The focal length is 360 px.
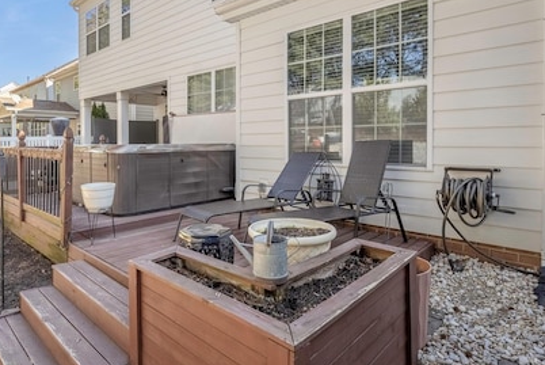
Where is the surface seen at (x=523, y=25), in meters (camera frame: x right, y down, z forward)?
(2.23, -1.44, 3.45)

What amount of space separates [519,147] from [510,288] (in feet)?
4.06

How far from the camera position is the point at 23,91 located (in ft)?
66.7

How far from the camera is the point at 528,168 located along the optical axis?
11.7 ft

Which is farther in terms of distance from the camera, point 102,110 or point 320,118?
point 102,110

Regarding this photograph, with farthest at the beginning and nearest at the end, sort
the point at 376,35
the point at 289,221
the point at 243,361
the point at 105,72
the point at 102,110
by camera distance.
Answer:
the point at 102,110, the point at 105,72, the point at 376,35, the point at 289,221, the point at 243,361

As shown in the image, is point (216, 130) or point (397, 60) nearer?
point (397, 60)

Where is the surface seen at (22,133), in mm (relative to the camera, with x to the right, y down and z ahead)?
(-3084, -597, 4013)

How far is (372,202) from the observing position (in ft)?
12.6

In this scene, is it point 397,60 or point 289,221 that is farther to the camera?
point 397,60

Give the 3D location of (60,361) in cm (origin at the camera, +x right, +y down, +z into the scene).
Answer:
(-132, 110, 219)

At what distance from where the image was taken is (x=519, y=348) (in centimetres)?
258

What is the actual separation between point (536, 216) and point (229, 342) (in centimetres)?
328

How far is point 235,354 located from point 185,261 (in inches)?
30.2

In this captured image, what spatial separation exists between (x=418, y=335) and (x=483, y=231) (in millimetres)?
1964

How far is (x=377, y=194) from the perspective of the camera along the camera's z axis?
151 inches

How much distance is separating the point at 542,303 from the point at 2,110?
17.6 metres

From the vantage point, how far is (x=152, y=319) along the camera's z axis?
185 centimetres

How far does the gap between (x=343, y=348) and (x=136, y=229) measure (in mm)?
3304

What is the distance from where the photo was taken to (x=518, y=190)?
143 inches

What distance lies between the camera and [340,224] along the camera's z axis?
15.4 feet

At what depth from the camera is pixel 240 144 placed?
18.3 feet

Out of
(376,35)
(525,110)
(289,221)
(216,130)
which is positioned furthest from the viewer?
(216,130)
